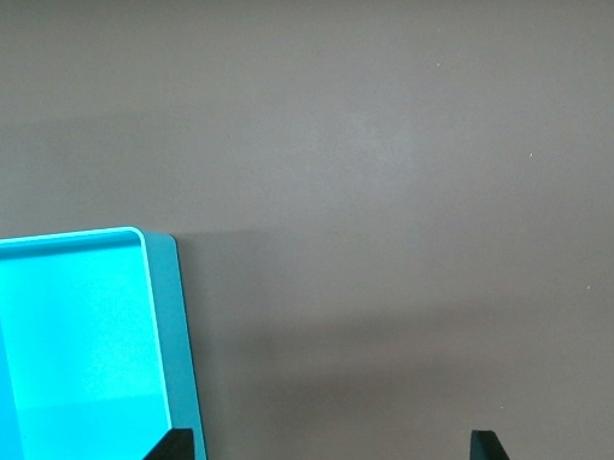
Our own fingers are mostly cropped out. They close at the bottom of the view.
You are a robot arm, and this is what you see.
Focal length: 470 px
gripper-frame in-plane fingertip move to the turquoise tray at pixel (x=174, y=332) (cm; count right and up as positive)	(-19.6, -4.2)
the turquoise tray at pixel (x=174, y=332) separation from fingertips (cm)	39.2
